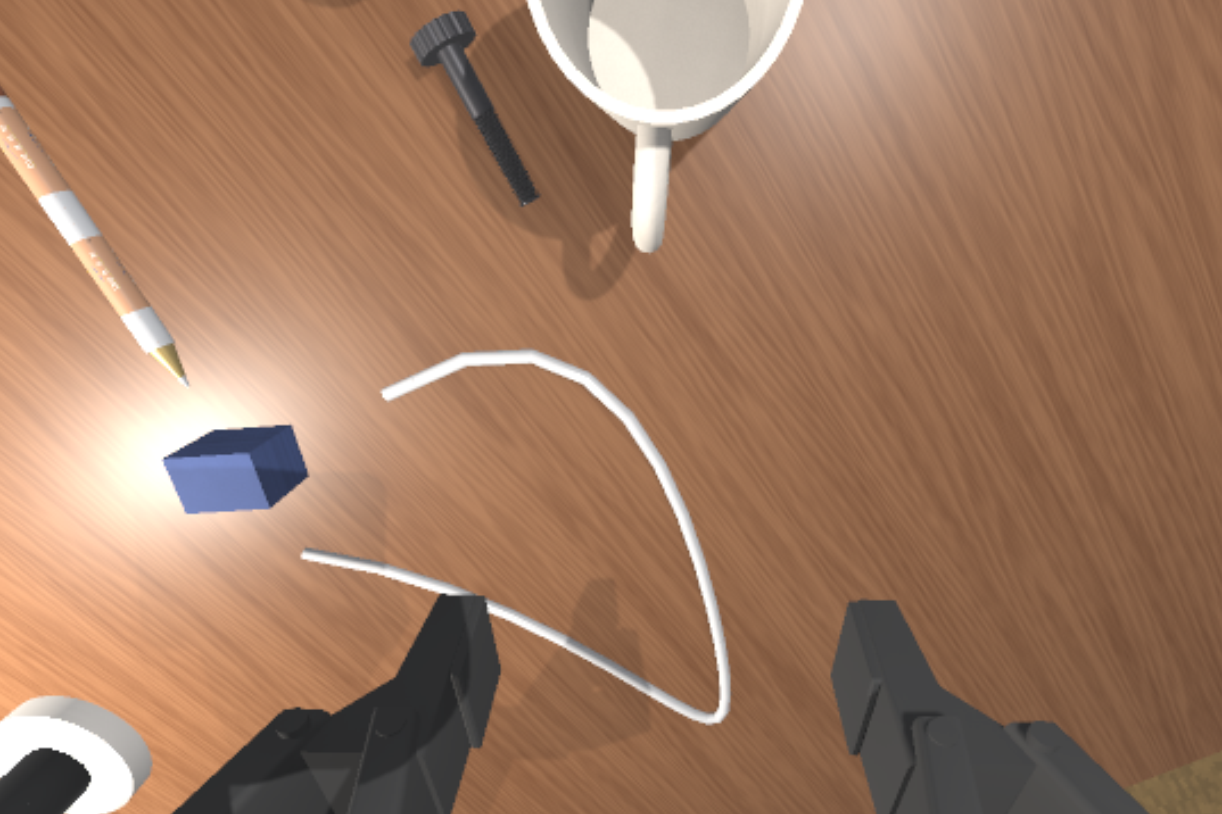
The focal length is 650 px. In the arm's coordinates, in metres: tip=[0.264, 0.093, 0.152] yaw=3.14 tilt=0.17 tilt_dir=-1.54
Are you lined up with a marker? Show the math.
Marker: pixel (64, 210)
Going straight down, the gripper lands at: (670, 365)
Error right in the image: about -0.257 m
Error up in the image: about 0.068 m
Image right, in the arm's axes = (cos(yaw), sin(yaw)) = (cos(3.14), sin(3.14)) = (-1.000, 0.002)
Image up, in the arm's axes = (-sin(yaw), cos(yaw)) = (-0.002, -1.000)
Move = error right * image right + error up * image up = -0.257 * (-1.000, 0.002) + 0.068 * (-0.002, -1.000) = (0.257, -0.069) m
New position = tip + move = (0.264, 0.093) + (0.257, -0.069) = (0.521, 0.024) m
Length of the move = sqrt(0.257^2 + (-0.069)^2) = 0.266 m
Lined up (within 0.02 m)? 0.266 >= 0.02, so no
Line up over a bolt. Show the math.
Bolt: pixel (449, 51)
Going straight down, the gripper lands at: (670, 365)
Error right in the image: about -0.084 m
Error up in the image: about 0.123 m
Image right, in the arm's axes = (cos(yaw), sin(yaw)) = (cos(3.14), sin(3.14)) = (-1.000, 0.002)
Image up, in the arm's axes = (-sin(yaw), cos(yaw)) = (-0.002, -1.000)
Move = error right * image right + error up * image up = -0.084 * (-1.000, 0.002) + 0.123 * (-0.002, -1.000) = (0.084, -0.123) m
New position = tip + move = (0.264, 0.093) + (0.084, -0.123) = (0.348, -0.030) m
Length of the move = sqrt(0.084^2 + (-0.123)^2) = 0.149 m
Lined up to begin with (within 0.02 m)? 0.149 >= 0.02, so no
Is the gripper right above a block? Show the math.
Block: pixel (237, 469)
Going straight down, the gripper lands at: (670, 365)
Error right in the image: about -0.198 m
Error up in the image: about -0.040 m
Image right, in the arm's axes = (cos(yaw), sin(yaw)) = (cos(3.14), sin(3.14)) = (-1.000, 0.002)
Image up, in the arm's axes = (-sin(yaw), cos(yaw)) = (-0.002, -1.000)
Move = error right * image right + error up * image up = -0.198 * (-1.000, 0.002) + (-0.040) * (-0.002, -1.000) = (0.198, 0.040) m
New position = tip + move = (0.264, 0.093) + (0.198, 0.040) = (0.462, 0.133) m
Length of the move = sqrt(0.198^2 + 0.040^2) = 0.202 m
Lined up (within 0.02 m)? 0.202 >= 0.02, so no
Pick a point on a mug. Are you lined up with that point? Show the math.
Mug: pixel (663, 39)
Going straight down, the gripper lands at: (670, 365)
Error right in the image: about -0.005 m
Error up in the image: about 0.128 m
Image right, in the arm's axes = (cos(yaw), sin(yaw)) = (cos(3.14), sin(3.14)) = (-1.000, 0.002)
Image up, in the arm's axes = (-sin(yaw), cos(yaw)) = (-0.002, -1.000)
Move = error right * image right + error up * image up = -0.005 * (-1.000, 0.002) + 0.128 * (-0.002, -1.000) = (0.005, -0.128) m
New position = tip + move = (0.264, 0.093) + (0.005, -0.128) = (0.269, -0.035) m
Length of the move = sqrt(0.005^2 + (-0.128)^2) = 0.128 m
Lined up (within 0.02 m)? 0.128 >= 0.02, so no
